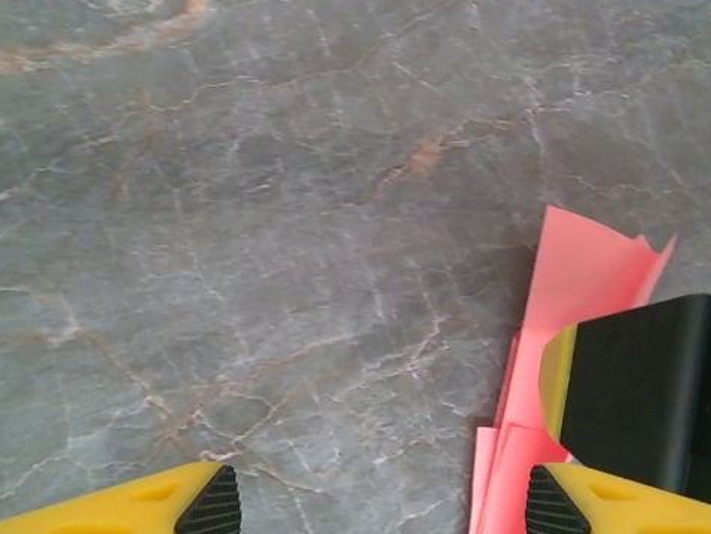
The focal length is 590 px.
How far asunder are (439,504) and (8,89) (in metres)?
0.229

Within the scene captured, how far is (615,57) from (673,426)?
224 mm

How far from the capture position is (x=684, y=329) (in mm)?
143

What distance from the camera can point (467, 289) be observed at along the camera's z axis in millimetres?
255

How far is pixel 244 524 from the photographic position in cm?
21.5

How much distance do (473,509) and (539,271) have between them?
0.107 metres

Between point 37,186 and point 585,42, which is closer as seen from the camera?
point 37,186

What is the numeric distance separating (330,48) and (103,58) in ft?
0.300

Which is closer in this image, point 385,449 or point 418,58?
point 385,449

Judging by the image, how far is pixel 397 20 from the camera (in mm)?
266

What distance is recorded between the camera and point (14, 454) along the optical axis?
0.650 feet

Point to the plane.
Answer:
(579,286)

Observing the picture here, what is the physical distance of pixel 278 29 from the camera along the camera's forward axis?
9.81 inches

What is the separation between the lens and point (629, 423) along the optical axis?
0.498ft

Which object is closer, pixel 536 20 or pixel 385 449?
pixel 385 449

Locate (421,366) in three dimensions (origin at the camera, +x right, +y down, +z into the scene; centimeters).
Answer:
(2.8, 4.2, 24.4)

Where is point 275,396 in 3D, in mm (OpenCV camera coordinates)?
(-30, 50, 225)

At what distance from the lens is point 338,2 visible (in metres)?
0.259
